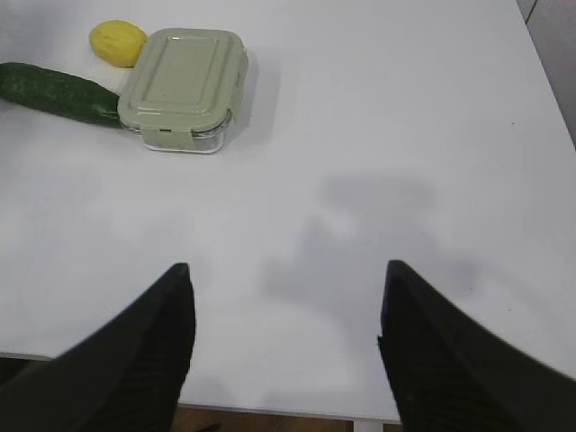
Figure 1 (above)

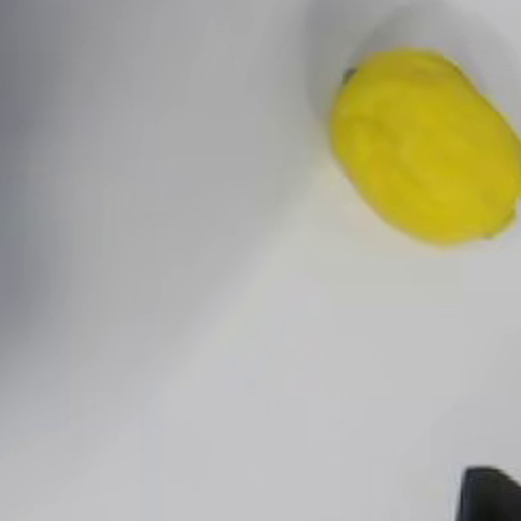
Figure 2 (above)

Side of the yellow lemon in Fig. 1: left.
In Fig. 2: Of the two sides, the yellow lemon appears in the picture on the right.
